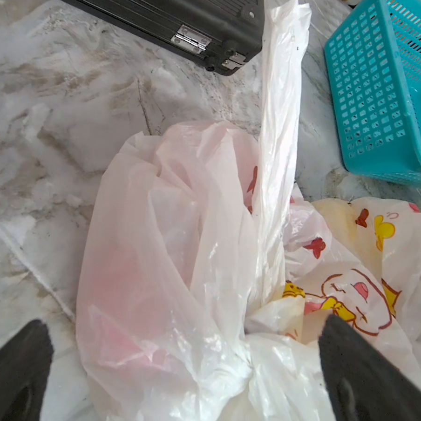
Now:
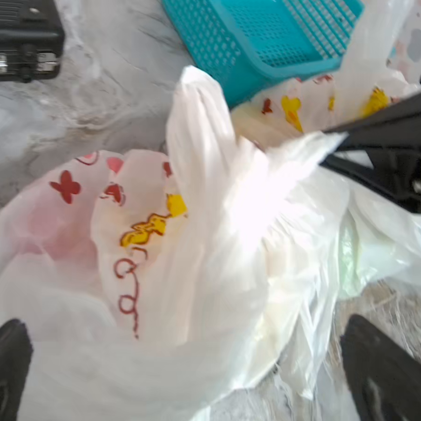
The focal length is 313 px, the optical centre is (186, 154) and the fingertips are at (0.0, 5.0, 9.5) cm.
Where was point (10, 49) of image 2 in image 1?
[218, 38]
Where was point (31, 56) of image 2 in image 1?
[230, 52]
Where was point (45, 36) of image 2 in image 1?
[252, 41]
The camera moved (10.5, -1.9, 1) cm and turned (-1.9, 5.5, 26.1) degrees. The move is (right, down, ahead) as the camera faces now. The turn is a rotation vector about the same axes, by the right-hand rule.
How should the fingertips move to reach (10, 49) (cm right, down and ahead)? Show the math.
In image 1: (218, 38)
Lens distortion: small
Without the rotation = (218, 38) rotated by (1.9, -5.5, -26.1) degrees = (132, 30)
Disparity in x = 132 - 10 = 122 px
Pixels from centre = 132 - 186 = -54 px
Depth = (focal length * move right - pixels from centre * move ahead) / disparity = (313 * 10.5 - (-54) * 1) / 122 = (3286.5 - (-54)) / 122 = 3340.5 / 122 = 27.4 cm
Right of the camera: about -15.3 cm
Down from the camera: about -8.6 cm
Offset = (right, down, depth) - fingertips = (-15.3, -8.6, 27.4) - (0.0, 5.0, 9.5) = (-15.3, -13.6, 17.9) cm
Is that point where the fingertips would close? no
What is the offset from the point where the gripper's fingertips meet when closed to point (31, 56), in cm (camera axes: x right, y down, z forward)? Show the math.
In image 1: (230, 52)
Lens distortion: small
Without the rotation = (230, 52) rotated by (1.9, -5.5, -26.1) degrees = (149, 39)
Disparity in x = 149 - 31 = 118 px
Pixels from centre = 149 - 186 = -37 px
Depth = (focal length * move right - pixels from centre * move ahead) / disparity = (313 * 10.5 - (-37) * 1) / 118 = (3286.5 - (-37)) / 118 = 3323.5 / 118 = 28.2 cm
Right of the camera: about -13.9 cm
Down from the camera: about -8.3 cm
Offset = (right, down, depth) - fingertips = (-13.9, -8.3, 28.2) - (0.0, 5.0, 9.5) = (-13.9, -13.3, 18.7) cm
Is that point where the fingertips would close? no
